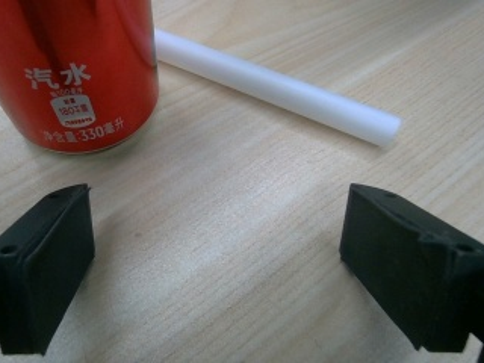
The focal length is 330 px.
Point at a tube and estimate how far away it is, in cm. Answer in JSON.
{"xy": [281, 91], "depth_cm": 12.9}
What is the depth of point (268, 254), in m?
0.104
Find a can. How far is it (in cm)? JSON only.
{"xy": [61, 68], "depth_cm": 8.6}
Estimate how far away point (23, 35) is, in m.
0.075
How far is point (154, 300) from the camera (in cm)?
9.7
